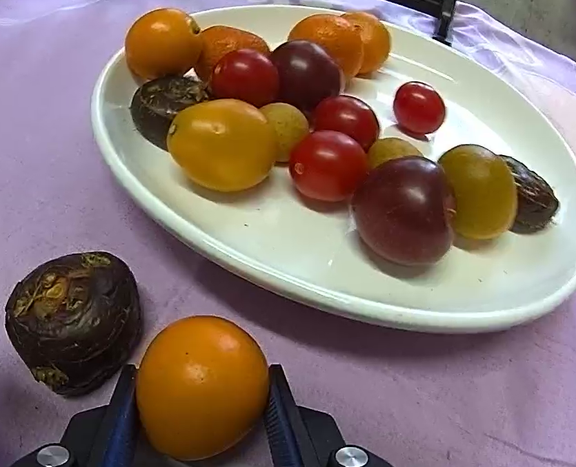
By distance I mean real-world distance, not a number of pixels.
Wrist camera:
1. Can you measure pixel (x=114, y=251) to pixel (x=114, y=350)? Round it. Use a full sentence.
The segment joining pixel (x=114, y=251) and pixel (x=114, y=350) has a length of 5 centimetres.
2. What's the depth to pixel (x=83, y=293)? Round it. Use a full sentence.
Relative to the camera, pixel (x=83, y=293) sits at a depth of 11 centimetres.
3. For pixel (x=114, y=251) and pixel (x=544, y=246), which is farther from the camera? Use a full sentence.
Of pixel (x=114, y=251) and pixel (x=544, y=246), the more distant from the viewpoint is pixel (x=544, y=246).
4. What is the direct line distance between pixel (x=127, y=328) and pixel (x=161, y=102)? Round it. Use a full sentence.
Measured in 3D, the distance from pixel (x=127, y=328) to pixel (x=161, y=102) is 10 centimetres.
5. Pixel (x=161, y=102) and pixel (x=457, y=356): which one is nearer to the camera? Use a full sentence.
Of pixel (x=161, y=102) and pixel (x=457, y=356), nearest the camera position is pixel (x=457, y=356).
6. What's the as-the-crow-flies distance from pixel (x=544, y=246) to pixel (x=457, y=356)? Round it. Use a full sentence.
The straight-line distance between pixel (x=544, y=246) and pixel (x=457, y=356) is 8 centimetres.
